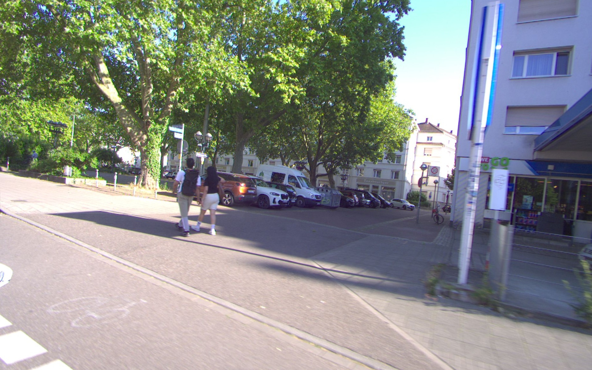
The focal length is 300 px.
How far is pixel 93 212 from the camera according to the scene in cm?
972

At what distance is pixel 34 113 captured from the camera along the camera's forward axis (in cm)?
4656

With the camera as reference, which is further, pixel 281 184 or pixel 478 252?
pixel 281 184

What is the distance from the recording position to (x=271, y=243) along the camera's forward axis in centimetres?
734

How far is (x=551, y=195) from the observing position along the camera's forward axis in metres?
18.2

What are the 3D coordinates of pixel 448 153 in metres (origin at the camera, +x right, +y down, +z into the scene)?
(33.27, -8.48, 66.89)

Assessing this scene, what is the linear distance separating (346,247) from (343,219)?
8.20m

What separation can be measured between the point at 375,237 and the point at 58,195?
13125 millimetres

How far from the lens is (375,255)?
22.8ft

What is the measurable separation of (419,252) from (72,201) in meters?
12.3

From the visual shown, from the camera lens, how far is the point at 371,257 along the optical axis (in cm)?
673

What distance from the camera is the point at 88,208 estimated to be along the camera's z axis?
400 inches

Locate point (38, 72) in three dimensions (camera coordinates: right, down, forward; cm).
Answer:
(-1765, -790, 2072)

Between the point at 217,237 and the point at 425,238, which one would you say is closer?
the point at 217,237

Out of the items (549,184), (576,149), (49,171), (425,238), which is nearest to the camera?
(425,238)

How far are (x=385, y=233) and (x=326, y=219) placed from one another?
140 inches

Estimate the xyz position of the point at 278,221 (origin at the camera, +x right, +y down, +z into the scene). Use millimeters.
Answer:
(-724, 1055, 11935)

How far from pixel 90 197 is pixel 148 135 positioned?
560cm

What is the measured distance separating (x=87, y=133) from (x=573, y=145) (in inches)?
3228

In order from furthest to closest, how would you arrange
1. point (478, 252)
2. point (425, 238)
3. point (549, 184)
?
1. point (549, 184)
2. point (425, 238)
3. point (478, 252)

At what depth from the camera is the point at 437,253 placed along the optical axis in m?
8.15

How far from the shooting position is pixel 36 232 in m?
6.86

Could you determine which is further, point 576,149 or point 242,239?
point 576,149
